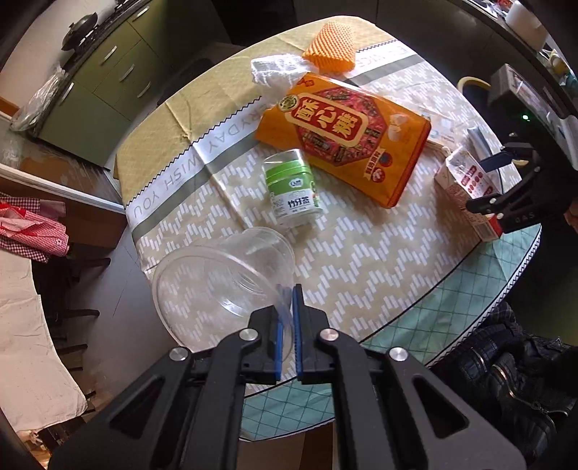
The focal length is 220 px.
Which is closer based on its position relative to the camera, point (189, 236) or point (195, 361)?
point (195, 361)

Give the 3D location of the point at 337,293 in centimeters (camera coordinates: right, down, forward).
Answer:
(5.6, 6.2, 23.5)

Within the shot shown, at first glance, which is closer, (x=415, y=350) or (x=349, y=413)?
(x=349, y=413)

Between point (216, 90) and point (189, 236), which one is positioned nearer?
point (189, 236)

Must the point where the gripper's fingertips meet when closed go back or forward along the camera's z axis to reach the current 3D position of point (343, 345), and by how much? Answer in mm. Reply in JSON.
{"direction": "back", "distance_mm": 61}

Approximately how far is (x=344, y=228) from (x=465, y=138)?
9.55 inches

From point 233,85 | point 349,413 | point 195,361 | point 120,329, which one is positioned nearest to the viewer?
point 349,413

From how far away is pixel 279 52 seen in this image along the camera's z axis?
290 mm

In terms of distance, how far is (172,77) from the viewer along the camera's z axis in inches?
47.00

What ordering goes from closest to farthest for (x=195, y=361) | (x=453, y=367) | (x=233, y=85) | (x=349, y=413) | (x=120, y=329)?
(x=349, y=413), (x=195, y=361), (x=453, y=367), (x=233, y=85), (x=120, y=329)

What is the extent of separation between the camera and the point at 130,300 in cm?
109.9

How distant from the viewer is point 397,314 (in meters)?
0.220

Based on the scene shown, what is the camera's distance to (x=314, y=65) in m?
0.258

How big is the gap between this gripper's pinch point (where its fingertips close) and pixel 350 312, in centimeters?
13.2

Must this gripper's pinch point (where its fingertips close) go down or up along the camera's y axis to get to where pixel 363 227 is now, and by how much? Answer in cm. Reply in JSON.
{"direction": "up", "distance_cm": 4.5}

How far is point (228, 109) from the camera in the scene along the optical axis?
288 mm

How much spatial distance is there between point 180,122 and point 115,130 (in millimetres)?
1434

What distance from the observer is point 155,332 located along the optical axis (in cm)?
104.0

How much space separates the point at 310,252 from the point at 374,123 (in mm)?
164

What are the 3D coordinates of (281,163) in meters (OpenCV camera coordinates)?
(-0.005, -0.073, 0.212)

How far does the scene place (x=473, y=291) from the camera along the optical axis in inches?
7.99

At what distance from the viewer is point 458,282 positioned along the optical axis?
0.686 feet

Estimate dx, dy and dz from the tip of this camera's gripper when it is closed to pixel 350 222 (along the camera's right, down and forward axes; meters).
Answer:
(0.072, -0.052, 0.111)

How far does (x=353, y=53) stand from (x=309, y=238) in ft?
0.955

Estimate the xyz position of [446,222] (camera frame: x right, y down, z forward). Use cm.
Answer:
(19.5, -1.8, 22.0)

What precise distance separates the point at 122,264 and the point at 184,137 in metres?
1.278

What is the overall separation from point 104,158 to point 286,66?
1667mm
